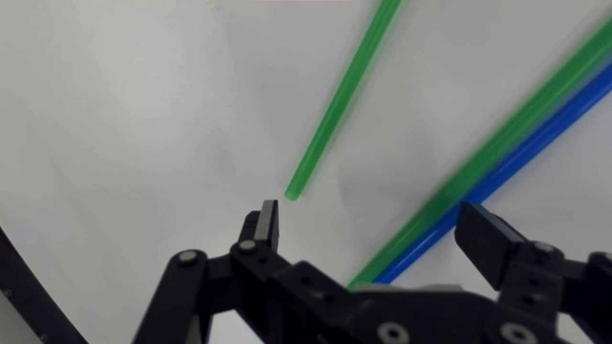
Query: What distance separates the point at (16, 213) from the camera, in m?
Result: Roughly 0.268 meters.
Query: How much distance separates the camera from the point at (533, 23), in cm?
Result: About 12.9 centimeters.
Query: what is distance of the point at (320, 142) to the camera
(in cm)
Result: Roughly 17.0 centimeters from the viewpoint.
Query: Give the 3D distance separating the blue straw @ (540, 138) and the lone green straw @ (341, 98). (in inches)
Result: About 3.5 inches apart.
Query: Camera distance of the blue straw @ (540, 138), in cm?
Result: Roughly 14.1 centimeters from the viewpoint.
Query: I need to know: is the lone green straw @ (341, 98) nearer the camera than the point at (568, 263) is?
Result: No
